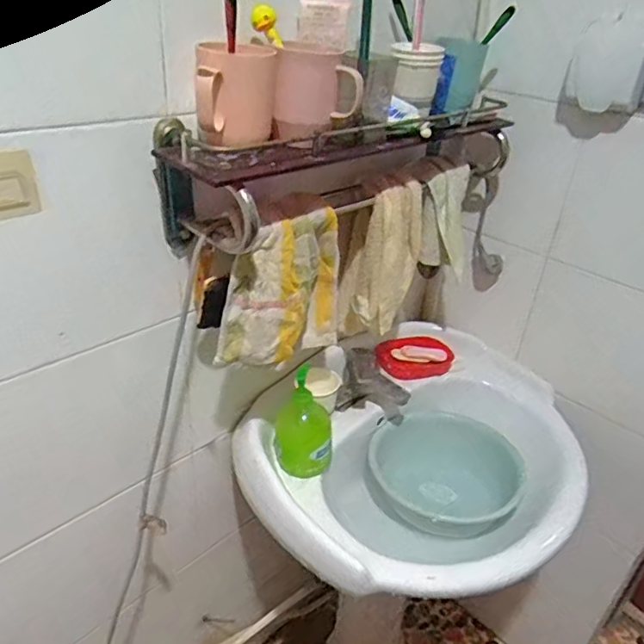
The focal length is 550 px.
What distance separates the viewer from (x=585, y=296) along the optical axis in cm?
97.3

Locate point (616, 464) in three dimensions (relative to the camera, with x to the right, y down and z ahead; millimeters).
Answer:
(569, 275, 1053)

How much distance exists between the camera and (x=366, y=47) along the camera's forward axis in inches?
25.57

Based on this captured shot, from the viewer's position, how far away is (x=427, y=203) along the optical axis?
0.851 m

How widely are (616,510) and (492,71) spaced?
2.860 feet

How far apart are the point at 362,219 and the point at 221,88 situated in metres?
0.328

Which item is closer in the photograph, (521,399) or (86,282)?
(86,282)

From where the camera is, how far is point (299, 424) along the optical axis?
2.625 ft

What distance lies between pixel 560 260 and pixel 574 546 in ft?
2.156

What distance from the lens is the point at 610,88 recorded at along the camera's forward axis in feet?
2.588

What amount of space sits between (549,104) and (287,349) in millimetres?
584

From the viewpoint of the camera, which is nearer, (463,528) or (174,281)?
(174,281)

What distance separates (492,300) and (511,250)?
0.131m

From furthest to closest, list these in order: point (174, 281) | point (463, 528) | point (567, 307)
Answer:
1. point (567, 307)
2. point (463, 528)
3. point (174, 281)

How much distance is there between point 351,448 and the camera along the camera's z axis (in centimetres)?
93.2

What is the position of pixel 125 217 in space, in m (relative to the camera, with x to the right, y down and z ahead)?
(-0.241, -0.128, 0.668)

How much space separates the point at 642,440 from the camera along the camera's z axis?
96.5 cm

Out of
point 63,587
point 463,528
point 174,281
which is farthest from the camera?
point 463,528

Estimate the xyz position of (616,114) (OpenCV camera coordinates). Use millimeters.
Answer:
(421, -298, 782)

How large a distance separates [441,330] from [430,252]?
228mm

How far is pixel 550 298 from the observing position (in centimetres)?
102.2

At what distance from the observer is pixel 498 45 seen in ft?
3.019
